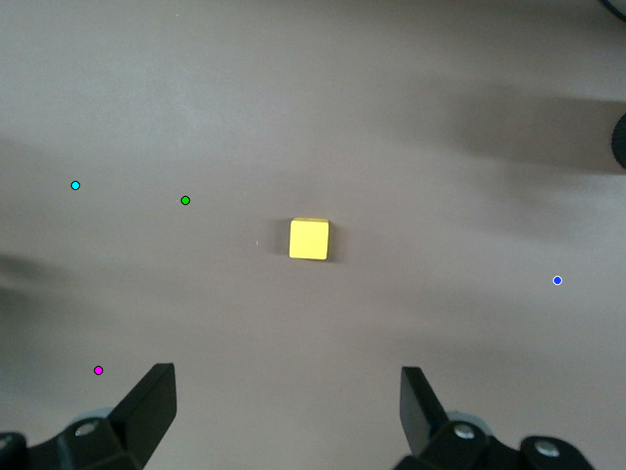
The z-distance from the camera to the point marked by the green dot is 55.7 centimetres.
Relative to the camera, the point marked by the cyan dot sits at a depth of 56.4 centimetres.
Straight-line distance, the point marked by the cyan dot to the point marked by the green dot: 16.5 centimetres.
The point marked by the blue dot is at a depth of 54.1 centimetres.
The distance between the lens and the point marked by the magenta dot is 60.0 centimetres.
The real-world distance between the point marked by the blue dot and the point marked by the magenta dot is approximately 70.3 centimetres.
